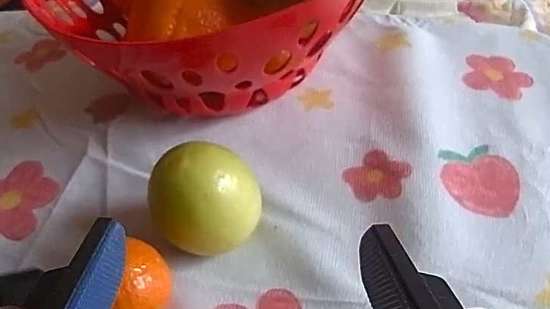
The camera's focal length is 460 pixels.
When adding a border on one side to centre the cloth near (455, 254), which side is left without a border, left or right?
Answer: Left.
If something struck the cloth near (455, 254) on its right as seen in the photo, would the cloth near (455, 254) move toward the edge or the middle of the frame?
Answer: The middle.
